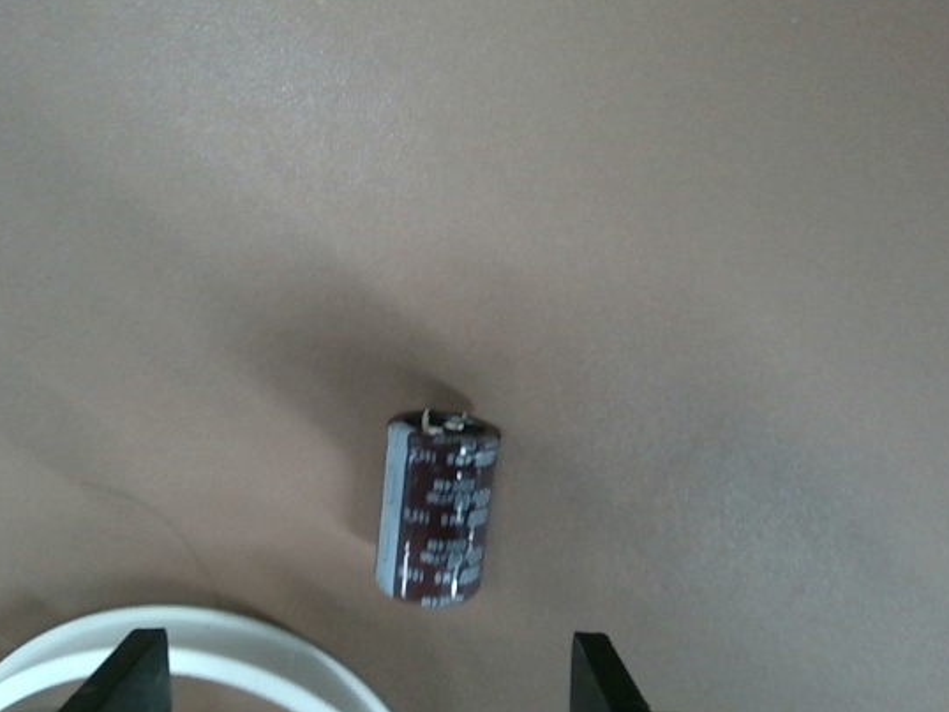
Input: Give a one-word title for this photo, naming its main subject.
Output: Capacitor
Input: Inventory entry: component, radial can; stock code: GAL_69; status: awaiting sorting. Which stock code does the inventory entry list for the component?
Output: The inventory entry lists the stock code as GAL_69.
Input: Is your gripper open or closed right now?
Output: It is open.
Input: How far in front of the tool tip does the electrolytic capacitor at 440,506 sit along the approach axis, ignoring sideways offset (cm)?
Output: approx. 1.3cm
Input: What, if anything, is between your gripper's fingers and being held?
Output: You are not holding anything.
